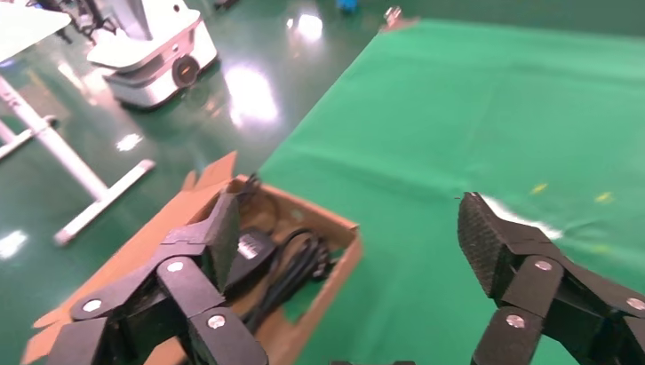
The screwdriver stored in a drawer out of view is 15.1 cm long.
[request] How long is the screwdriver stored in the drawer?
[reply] The screwdriver is 15.1 cm long.
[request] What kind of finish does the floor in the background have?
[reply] Shiny, with bright light reflections
[request] whats closer to the camera the box seen at (x=332, y=278) or the spot at pixel (x=322, y=194)
Return JSON.
[reply] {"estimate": "box seen at (x=332, y=278)"}
[request] Distance from camera to the spot at pixel (x=155, y=76): does it exceed 5000 mm? Return JSON.
[reply] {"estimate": false}
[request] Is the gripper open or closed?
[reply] Open
[request] The spot at pixel (x=266, y=329) — depth? In mm, please. Return JSON.
[reply] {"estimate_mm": 373}
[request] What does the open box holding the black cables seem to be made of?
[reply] It seems to be made of cardboard.
